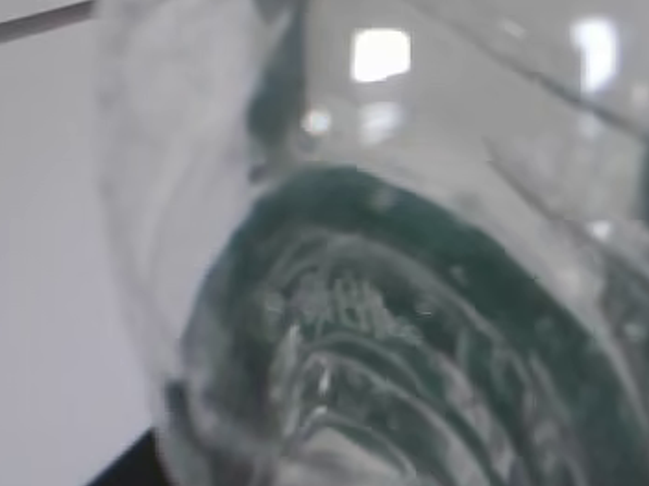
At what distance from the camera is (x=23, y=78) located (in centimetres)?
40.7

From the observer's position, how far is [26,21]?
1.312 ft

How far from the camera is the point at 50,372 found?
46.2 cm

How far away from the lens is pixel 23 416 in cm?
46.2

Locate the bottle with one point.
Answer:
[472,209]

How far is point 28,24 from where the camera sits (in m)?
0.400

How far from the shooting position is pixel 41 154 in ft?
1.386
